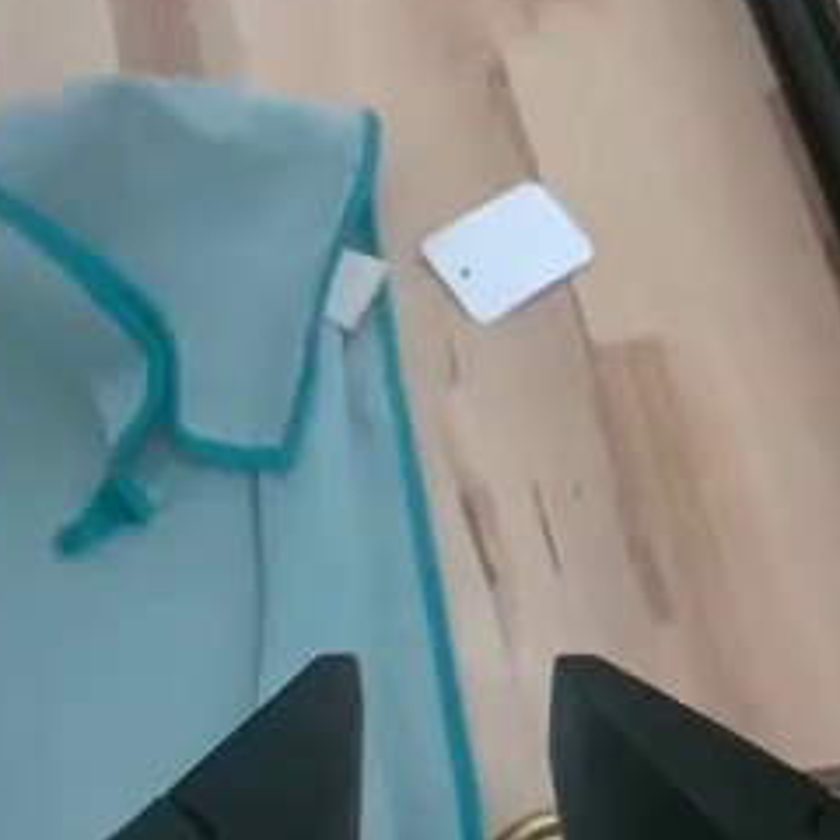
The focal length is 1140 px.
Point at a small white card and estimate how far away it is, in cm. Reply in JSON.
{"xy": [509, 253], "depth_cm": 37.1}
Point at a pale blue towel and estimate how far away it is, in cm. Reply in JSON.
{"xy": [173, 568], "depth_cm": 33.2}
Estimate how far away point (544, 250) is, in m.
0.373
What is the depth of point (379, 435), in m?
0.349
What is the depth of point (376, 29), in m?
0.397
